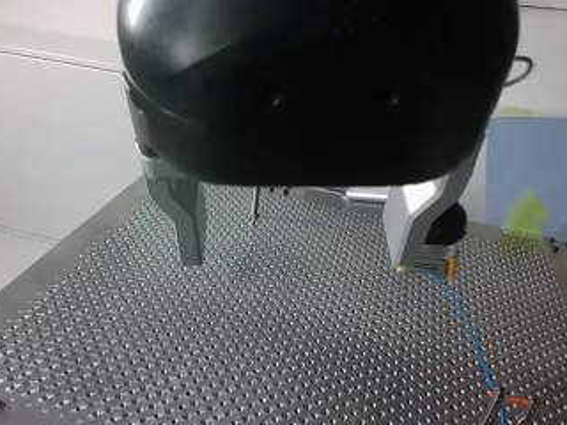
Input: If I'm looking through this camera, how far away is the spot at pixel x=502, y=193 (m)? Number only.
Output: 1.22
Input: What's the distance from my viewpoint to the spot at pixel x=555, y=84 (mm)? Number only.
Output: 1460
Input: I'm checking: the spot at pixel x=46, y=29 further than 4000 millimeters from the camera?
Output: No.
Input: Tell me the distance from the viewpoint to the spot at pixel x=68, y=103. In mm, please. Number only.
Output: 1804
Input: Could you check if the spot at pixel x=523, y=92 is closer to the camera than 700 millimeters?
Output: No.
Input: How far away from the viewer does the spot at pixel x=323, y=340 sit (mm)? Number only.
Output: 700
